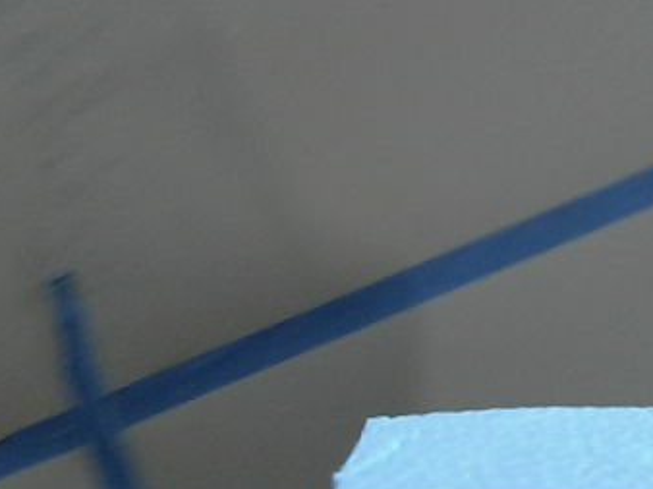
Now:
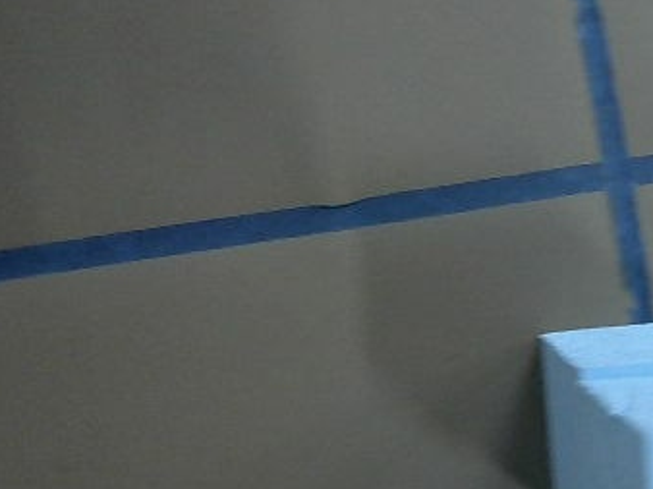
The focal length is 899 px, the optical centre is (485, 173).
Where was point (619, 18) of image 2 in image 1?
out of view
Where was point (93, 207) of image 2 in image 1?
out of view
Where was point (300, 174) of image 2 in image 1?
out of view
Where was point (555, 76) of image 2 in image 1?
out of view
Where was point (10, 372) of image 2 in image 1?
out of view
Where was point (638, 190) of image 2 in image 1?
out of view
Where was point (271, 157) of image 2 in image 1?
out of view
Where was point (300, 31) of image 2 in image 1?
out of view
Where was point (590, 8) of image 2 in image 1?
out of view
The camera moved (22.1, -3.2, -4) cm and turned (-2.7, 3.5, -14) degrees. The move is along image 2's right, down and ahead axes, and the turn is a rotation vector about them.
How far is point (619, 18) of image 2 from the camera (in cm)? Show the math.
Match in image 1: out of view, so can't triangulate
Depth by eye ≈ 31.5 cm
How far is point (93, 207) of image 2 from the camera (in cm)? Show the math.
Match in image 1: out of view, so can't triangulate
Depth by eye ≈ 29.2 cm
